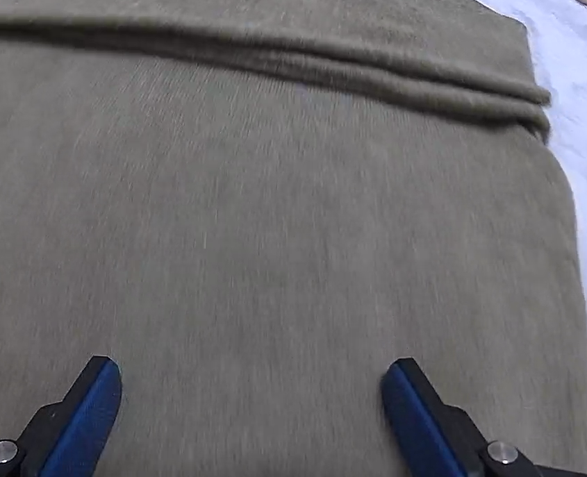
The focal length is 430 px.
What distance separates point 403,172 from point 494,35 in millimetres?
163

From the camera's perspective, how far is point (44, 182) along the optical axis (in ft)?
0.42

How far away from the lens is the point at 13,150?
0.434ft

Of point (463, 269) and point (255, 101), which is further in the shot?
point (255, 101)

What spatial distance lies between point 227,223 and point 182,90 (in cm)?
6.8

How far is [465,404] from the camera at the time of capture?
112 mm

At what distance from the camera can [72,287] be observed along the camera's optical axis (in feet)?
0.36

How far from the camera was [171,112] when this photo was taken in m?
0.15

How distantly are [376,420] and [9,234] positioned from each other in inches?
4.89

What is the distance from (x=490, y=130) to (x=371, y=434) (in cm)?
15.0

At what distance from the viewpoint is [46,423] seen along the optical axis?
7.3cm

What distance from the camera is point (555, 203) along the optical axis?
0.16 m

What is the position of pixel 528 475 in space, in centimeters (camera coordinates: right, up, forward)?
(4.7, -4.5, 6.4)

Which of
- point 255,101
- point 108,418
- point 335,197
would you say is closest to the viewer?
point 108,418

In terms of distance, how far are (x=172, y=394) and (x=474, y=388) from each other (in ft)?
0.28

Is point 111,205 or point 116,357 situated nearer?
point 116,357

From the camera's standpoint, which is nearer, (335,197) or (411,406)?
(411,406)

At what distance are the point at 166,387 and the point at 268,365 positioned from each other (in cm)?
2.8

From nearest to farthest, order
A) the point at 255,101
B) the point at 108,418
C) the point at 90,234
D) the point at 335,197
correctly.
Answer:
the point at 108,418 → the point at 90,234 → the point at 335,197 → the point at 255,101

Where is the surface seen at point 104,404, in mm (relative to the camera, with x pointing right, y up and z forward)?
(-45, -40, 89)

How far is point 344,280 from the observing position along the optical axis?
12.8cm

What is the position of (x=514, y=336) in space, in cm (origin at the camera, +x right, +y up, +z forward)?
(7.4, -3.1, 12.7)

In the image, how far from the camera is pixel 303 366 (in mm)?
112
